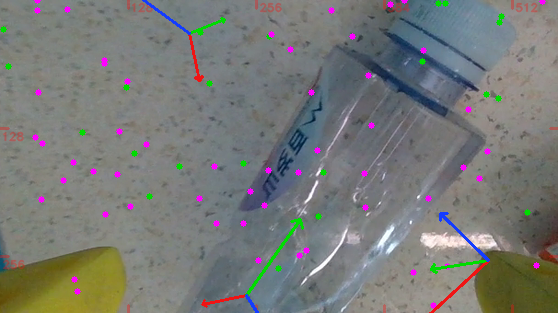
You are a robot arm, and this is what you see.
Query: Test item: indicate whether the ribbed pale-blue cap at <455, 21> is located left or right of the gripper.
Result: From what I can see, right.
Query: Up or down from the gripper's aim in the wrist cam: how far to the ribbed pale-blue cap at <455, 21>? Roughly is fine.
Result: Move 2in up.
